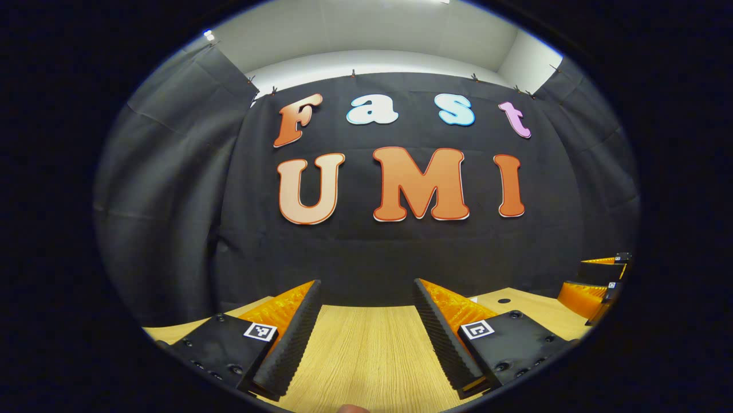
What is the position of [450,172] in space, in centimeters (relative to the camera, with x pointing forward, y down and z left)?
(59.1, -15.1, -29.9)

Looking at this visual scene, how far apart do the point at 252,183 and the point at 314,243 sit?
1.367 feet

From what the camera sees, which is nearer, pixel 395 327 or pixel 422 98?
pixel 395 327

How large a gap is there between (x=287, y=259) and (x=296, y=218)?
185mm

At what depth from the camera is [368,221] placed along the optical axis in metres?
0.61

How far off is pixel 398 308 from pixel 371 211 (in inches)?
16.11

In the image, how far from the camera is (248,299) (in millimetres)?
596

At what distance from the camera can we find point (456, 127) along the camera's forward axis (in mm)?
619

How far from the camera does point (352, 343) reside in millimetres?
359

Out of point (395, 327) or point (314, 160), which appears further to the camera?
point (314, 160)

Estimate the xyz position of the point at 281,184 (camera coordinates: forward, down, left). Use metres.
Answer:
(0.663, -0.111, 0.335)

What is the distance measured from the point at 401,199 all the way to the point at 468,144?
382mm

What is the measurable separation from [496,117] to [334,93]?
2.612 ft

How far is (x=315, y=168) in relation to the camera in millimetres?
657

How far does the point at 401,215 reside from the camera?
585 mm

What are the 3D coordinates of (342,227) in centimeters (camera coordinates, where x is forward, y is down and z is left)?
(61.5, 6.8, 8.2)

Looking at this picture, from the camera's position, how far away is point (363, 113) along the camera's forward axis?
2.207 feet

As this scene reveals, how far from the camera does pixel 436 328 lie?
0.07 m

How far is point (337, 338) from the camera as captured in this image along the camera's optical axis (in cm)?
38.6

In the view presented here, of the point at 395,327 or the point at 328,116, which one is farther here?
the point at 328,116

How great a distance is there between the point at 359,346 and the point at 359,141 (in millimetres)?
758
